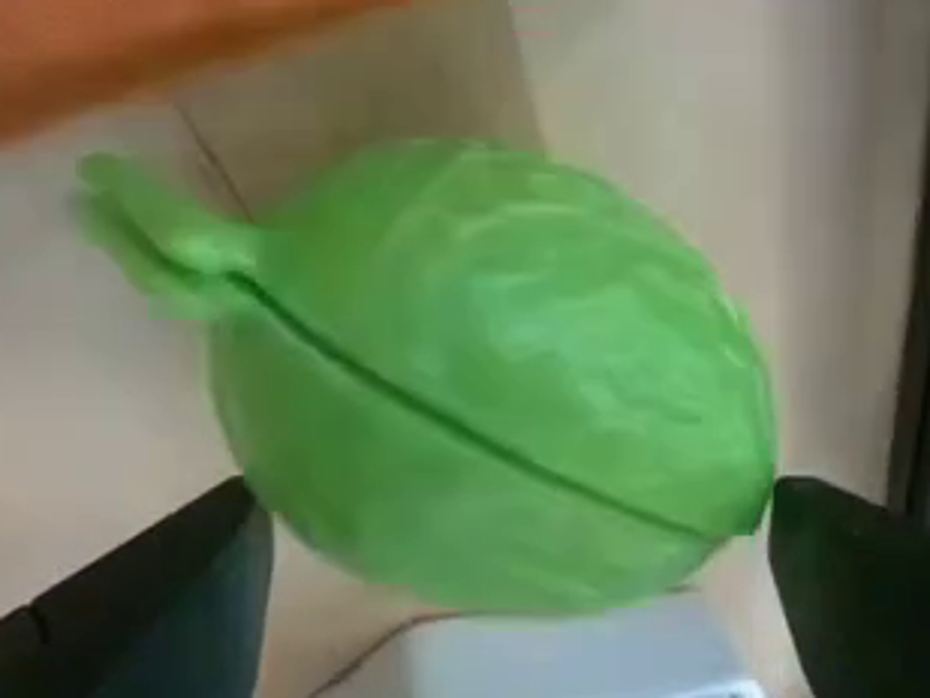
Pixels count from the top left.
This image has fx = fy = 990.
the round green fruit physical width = 5.8 cm
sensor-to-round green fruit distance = 8.8 cm
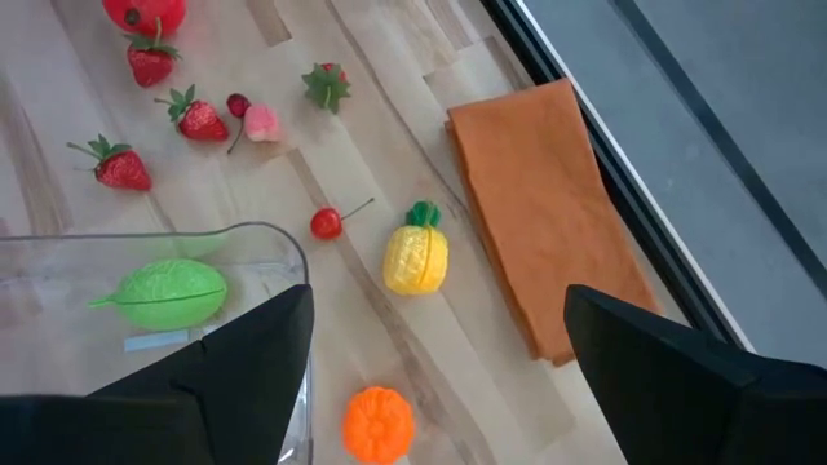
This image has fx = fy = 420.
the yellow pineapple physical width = 4.8 cm
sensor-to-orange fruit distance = 29.1 cm
